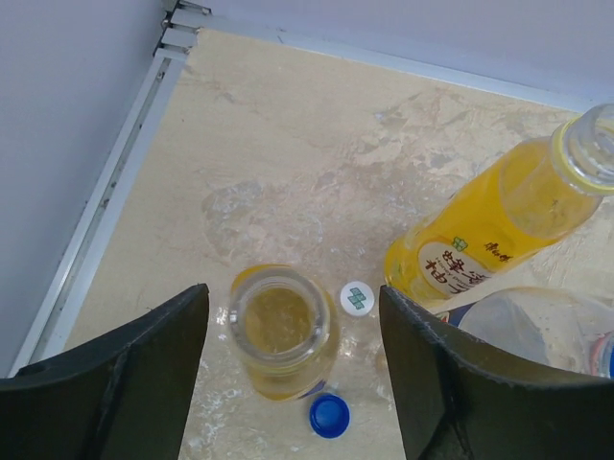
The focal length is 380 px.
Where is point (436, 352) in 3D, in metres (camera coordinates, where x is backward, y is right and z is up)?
(-0.084, 0.028, -0.027)

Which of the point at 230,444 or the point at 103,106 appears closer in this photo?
the point at 230,444

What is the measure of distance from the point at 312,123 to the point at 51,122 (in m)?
0.227

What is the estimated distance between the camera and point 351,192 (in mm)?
347

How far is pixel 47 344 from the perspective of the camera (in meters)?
0.308

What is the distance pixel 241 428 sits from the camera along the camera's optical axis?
11.10 inches

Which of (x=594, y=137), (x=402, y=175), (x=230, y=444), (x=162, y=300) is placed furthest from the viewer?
(x=402, y=175)

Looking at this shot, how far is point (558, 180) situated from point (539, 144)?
0.89 inches

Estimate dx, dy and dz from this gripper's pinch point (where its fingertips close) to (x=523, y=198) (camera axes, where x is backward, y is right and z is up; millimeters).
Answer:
(-4, 95, 38)

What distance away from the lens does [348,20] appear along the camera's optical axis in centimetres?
39.0

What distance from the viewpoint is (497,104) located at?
0.386 m

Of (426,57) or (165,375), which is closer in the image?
(165,375)

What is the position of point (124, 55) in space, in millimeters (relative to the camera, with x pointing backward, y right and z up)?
(-382, -195, 184)

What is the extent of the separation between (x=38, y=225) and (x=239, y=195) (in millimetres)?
175

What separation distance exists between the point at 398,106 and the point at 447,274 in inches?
8.85

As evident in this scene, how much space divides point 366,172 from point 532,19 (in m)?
0.208

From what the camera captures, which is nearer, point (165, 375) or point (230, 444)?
point (165, 375)

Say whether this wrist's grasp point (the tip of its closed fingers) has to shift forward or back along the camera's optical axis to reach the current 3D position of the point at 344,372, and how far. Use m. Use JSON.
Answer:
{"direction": "forward", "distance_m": 0.150}

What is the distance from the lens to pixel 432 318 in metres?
0.106

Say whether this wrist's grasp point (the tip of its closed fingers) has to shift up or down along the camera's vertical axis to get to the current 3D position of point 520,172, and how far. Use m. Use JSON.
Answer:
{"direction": "up", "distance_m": 0.049}

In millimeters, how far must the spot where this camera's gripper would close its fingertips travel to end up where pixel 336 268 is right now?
178

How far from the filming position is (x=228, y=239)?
0.328 metres

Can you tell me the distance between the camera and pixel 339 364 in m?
0.300

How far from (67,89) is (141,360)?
325mm

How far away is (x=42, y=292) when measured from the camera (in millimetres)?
330

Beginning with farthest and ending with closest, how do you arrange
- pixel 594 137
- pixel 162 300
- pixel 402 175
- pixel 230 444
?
pixel 402 175
pixel 162 300
pixel 230 444
pixel 594 137

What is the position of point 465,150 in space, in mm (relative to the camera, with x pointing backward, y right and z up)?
(-367, 150, 81)
